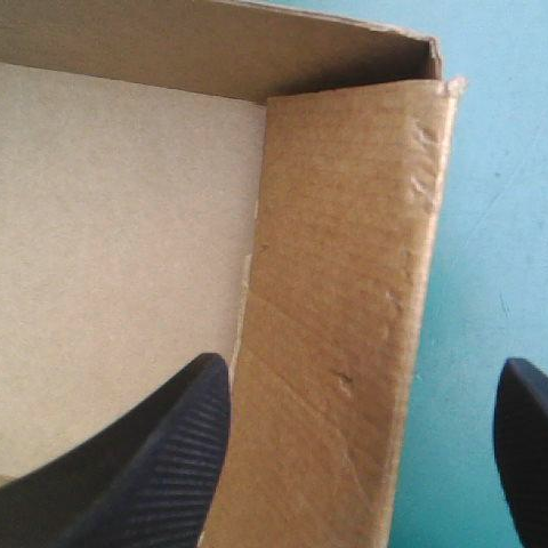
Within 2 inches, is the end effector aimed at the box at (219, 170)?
no
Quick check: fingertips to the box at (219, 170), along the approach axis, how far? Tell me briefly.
The box at (219, 170): 5.1 inches.
